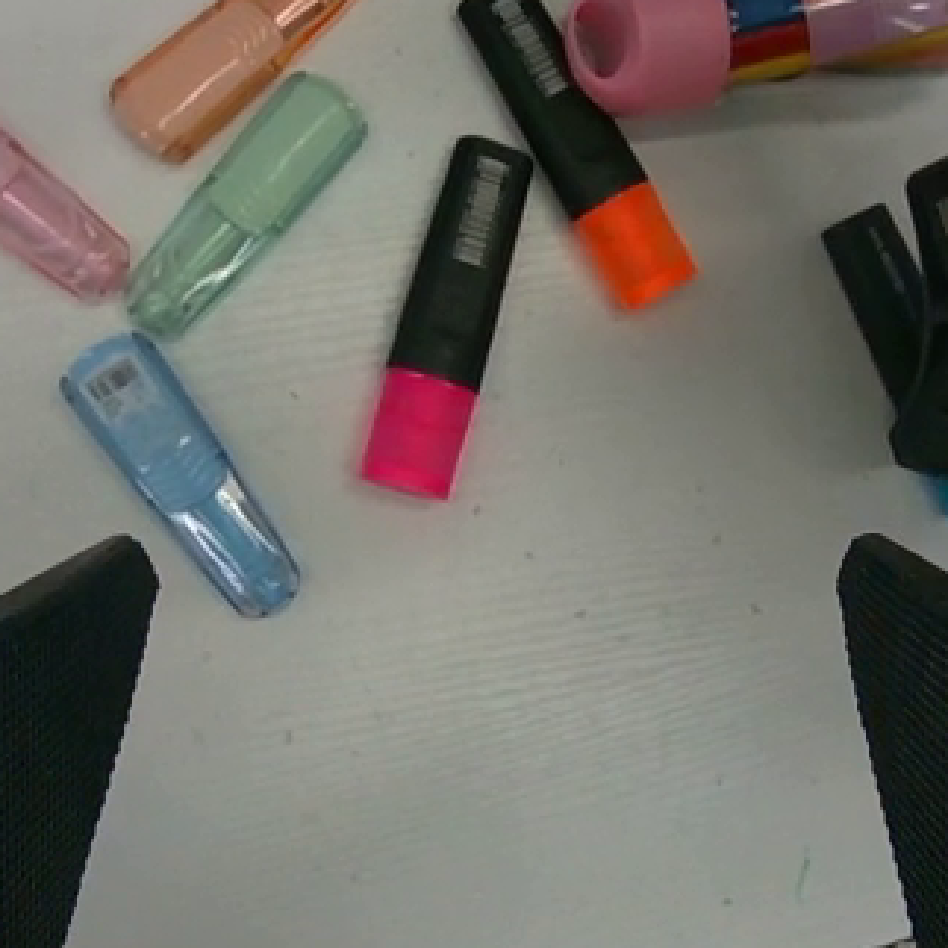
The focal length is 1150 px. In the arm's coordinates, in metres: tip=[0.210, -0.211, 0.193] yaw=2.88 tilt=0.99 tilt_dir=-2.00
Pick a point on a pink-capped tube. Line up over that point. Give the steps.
Pink-capped tube: at (763, 25)
Going straight down, the gripper lands at: (339, 594)
Gap right in the picture ≈ 0.112 m
Gap up in the picture ≈ 0.162 m
Picture right, in the arm's axes = (cos(yaw), sin(yaw)) = (cos(2.88), sin(2.88)) = (-0.966, 0.259)
Picture up, in the arm's axes = (-sin(yaw), cos(yaw)) = (-0.259, -0.966)
Move = gap right · picture right + gap up · picture up = 0.112 · (-0.966, 0.259) + 0.162 · (-0.259, -0.966) = (-0.150, -0.127) m
Goal = tip + move = (0.210, -0.211) + (-0.150, -0.127) = (0.060, -0.338) m
Length of the move = √((-0.150)² + (-0.127)²) = 0.197 m
Lined up before moving (within 0.02 m)? 0.197 ≥ 0.02, so no
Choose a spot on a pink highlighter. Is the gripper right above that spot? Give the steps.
Pink highlighter: at (446, 316)
Going straight down, the gripper lands at: (339, 594)
Gap right in the picture ≈ 0.026 m
Gap up in the picture ≈ 0.077 m
Picture right, in the arm's axes = (cos(yaw), sin(yaw)) = (cos(2.88), sin(2.88)) = (-0.966, 0.259)
Picture up, in the arm's axes = (-sin(yaw), cos(yaw)) = (-0.259, -0.966)
Move = gap right · picture right + gap up · picture up = 0.026 · (-0.966, 0.259) + 0.077 · (-0.259, -0.966) = (-0.045, -0.068) m
Goal = tip + move = (0.210, -0.211) + (-0.045, -0.068) = (0.165, -0.279) m
Length of the move = √((-0.045)² + (-0.068)²) = 0.082 m
Lined up (within 0.02 m)? 0.082 ≥ 0.02, so no
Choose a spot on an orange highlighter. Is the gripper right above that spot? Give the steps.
Orange highlighter: at (575, 139)
Going straight down, the gripper lands at: (339, 594)
Gap right in the picture ≈ 0.063 m
Gap up in the picture ≈ 0.133 m
Picture right, in the arm's axes = (cos(yaw), sin(yaw)) = (cos(2.88), sin(2.88)) = (-0.966, 0.259)
Picture up, in the arm's axes = (-sin(yaw), cos(yaw)) = (-0.259, -0.966)
Move = gap right · picture right + gap up · picture up = 0.063 · (-0.966, 0.259) + 0.133 · (-0.259, -0.966) = (-0.095, -0.112) m
Goal = tip + move = (0.210, -0.211) + (-0.095, -0.112) = (0.115, -0.323) m
Length of the move = √((-0.095)² + (-0.112)²) = 0.147 m
Lined up (within 0.02 m)? 0.147 ≥ 0.02, so no
